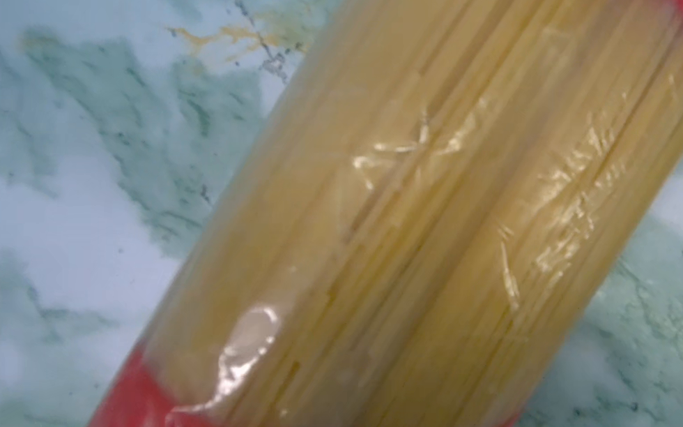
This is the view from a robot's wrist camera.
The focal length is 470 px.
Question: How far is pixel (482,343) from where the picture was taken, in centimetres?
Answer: 8.6 centimetres.

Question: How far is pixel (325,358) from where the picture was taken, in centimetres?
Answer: 9.0 centimetres.

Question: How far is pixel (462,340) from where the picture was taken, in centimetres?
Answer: 8.6 centimetres.

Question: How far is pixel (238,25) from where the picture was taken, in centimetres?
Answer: 13.6 centimetres.

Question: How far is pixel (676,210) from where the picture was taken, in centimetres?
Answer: 10.0 centimetres.

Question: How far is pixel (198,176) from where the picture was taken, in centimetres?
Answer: 14.1 centimetres.

